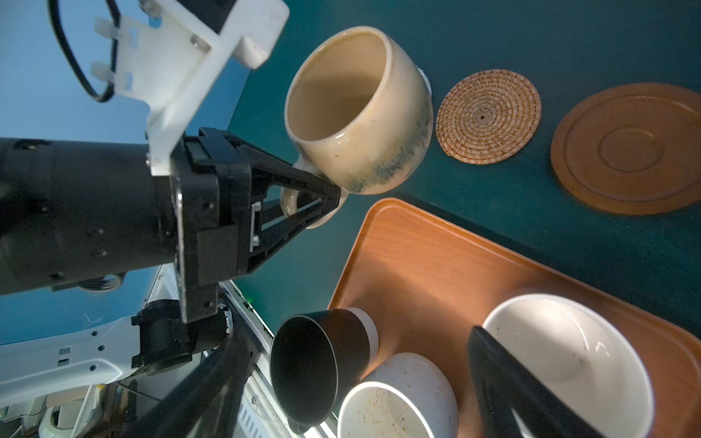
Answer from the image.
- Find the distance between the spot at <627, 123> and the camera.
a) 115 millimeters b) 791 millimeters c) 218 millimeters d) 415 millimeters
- c) 218 millimeters
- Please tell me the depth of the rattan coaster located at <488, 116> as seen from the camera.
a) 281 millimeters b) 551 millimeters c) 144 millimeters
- a) 281 millimeters
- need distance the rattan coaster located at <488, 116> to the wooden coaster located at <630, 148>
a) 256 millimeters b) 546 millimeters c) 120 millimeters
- c) 120 millimeters
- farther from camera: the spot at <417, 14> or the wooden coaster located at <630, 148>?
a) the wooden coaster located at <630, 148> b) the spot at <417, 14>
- b) the spot at <417, 14>
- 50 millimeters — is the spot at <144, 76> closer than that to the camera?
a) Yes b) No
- b) No
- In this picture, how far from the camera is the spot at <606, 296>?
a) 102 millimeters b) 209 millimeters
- b) 209 millimeters
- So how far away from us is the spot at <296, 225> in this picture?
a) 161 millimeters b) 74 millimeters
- a) 161 millimeters
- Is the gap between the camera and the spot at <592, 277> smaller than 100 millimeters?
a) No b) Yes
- a) No
